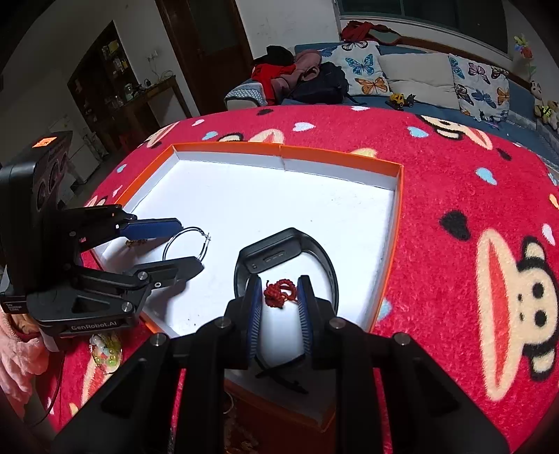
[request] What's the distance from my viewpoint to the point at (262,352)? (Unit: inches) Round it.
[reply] 5
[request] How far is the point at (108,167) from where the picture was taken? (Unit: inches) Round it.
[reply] 107
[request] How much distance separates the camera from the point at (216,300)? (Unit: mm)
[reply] 144
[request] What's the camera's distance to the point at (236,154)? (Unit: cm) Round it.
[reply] 23
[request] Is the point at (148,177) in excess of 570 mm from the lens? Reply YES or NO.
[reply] NO
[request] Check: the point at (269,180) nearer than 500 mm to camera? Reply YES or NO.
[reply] YES
